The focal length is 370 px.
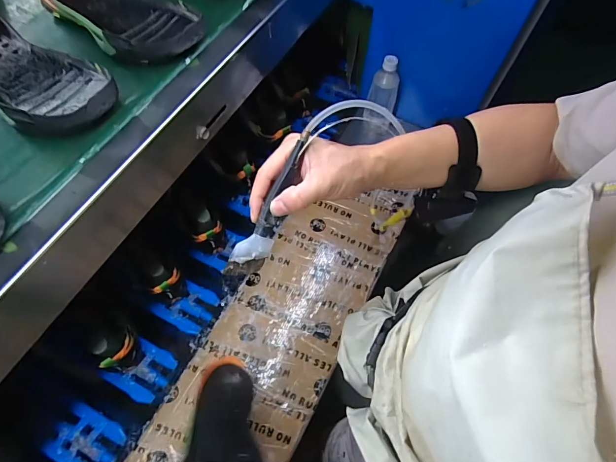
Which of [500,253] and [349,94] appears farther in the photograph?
[349,94]

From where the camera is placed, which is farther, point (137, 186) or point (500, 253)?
point (137, 186)

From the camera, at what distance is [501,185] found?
422 mm

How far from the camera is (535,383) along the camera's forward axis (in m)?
0.205

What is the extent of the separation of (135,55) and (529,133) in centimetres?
47.3

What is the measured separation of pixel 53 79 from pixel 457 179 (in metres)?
0.480

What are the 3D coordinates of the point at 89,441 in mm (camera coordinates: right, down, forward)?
(-382, 371, 640)

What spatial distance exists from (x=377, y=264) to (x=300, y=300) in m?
0.180

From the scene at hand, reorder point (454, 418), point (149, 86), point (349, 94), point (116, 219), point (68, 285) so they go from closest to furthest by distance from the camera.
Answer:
point (454, 418)
point (149, 86)
point (68, 285)
point (116, 219)
point (349, 94)

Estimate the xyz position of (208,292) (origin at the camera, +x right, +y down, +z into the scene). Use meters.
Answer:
(-0.211, 0.133, 0.785)

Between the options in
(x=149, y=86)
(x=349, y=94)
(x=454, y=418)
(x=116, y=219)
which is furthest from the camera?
(x=349, y=94)

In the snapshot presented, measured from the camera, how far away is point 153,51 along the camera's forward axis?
0.453m

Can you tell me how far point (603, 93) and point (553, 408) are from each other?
0.964 ft

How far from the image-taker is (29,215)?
372mm

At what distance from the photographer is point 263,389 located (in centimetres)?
64.6

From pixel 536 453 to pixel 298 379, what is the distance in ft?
1.690

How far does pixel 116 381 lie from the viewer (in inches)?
27.34

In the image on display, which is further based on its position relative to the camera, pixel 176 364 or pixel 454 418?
pixel 176 364

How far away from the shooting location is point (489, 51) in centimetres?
94.5

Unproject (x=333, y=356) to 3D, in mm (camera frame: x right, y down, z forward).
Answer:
(50, 237, 675)

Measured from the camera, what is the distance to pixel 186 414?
626 millimetres

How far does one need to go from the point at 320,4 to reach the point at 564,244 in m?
0.780

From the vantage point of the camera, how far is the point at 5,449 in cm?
58.9
